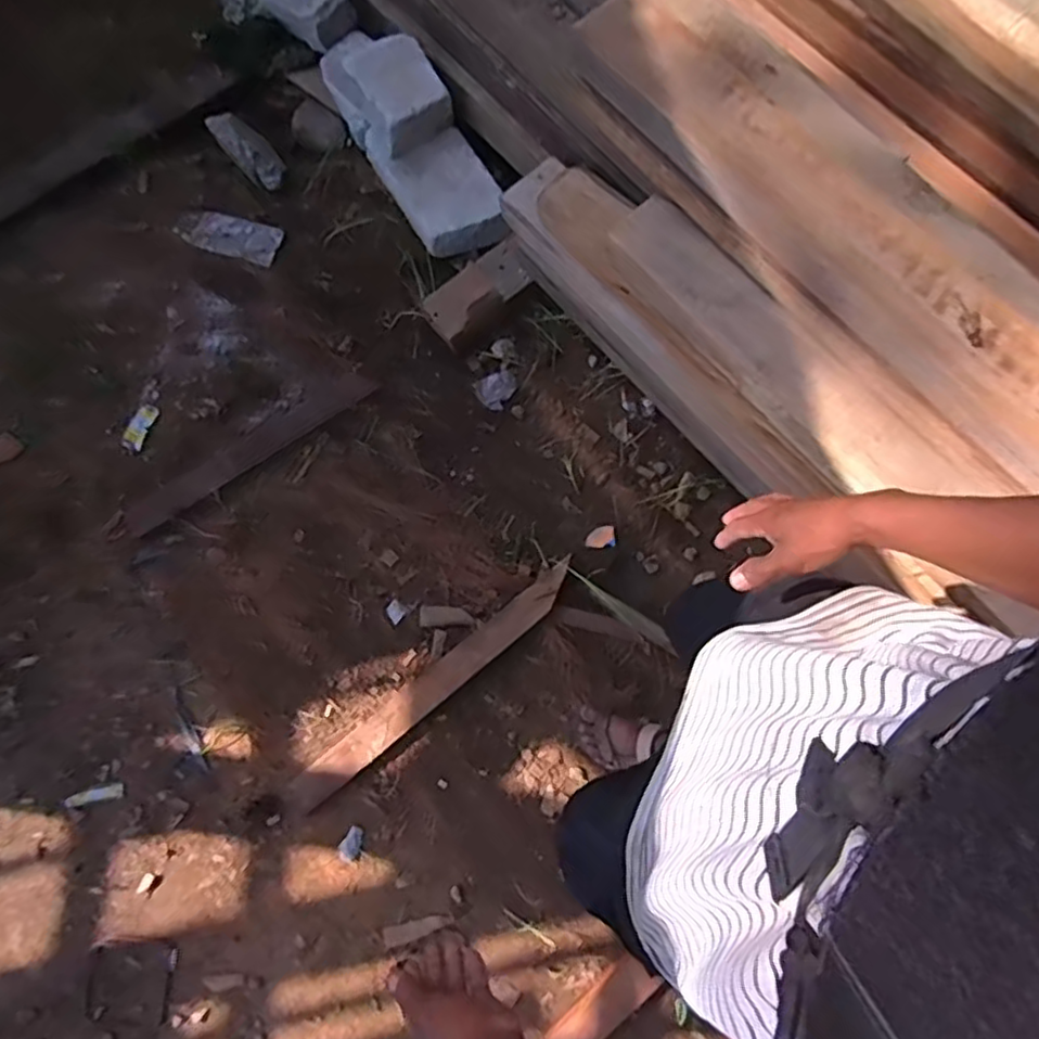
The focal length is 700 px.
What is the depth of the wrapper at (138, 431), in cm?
154.5
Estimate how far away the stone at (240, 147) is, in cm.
163.9
